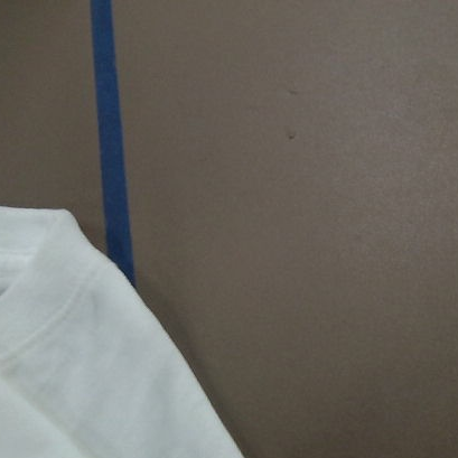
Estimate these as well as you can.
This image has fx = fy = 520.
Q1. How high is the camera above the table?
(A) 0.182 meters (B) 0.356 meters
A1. (A)

